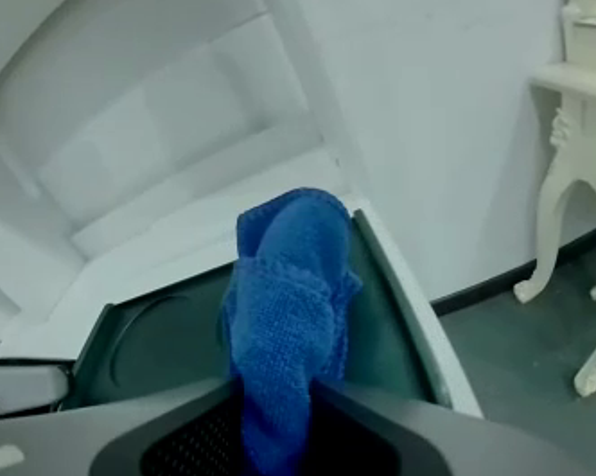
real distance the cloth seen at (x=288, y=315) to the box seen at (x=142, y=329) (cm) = 16
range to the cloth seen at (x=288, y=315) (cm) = 9
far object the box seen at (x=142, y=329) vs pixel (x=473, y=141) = pixel (x=473, y=141)
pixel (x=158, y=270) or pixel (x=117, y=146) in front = pixel (x=158, y=270)
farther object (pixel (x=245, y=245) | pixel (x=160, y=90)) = pixel (x=160, y=90)
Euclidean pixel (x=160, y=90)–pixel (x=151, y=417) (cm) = 57
